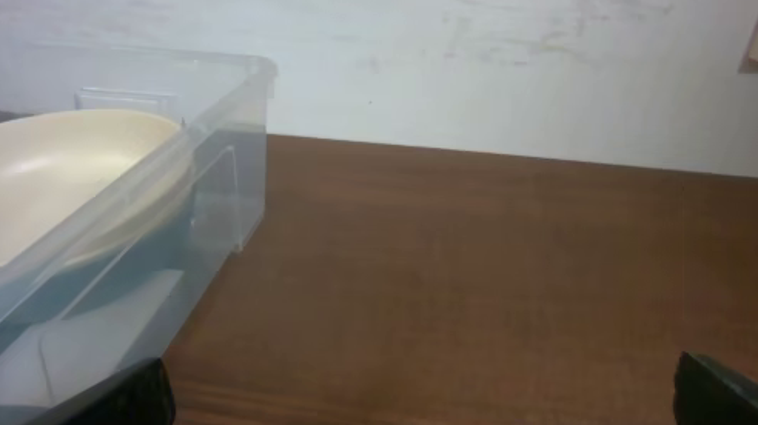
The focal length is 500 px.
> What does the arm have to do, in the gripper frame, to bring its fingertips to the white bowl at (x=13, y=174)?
31.9 centimetres to the left; 7.3 centimetres down; 29.2 centimetres forward.
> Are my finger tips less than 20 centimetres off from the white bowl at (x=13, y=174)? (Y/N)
N.
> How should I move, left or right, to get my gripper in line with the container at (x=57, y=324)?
left
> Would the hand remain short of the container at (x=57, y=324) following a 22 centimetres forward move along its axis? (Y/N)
N.
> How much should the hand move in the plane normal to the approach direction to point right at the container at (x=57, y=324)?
14.3 centimetres to the left; 5.7 centimetres down.
